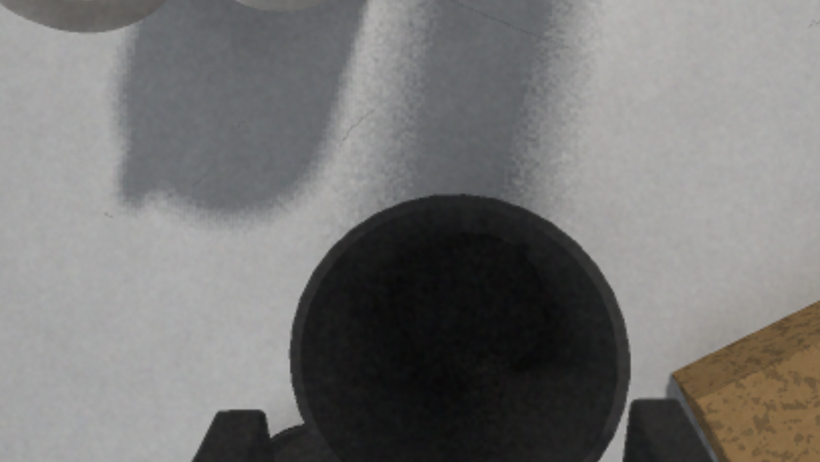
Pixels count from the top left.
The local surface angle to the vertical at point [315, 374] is 10°.
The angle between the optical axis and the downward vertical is 10°.
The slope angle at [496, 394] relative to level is 80°.
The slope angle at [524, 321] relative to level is 0°.
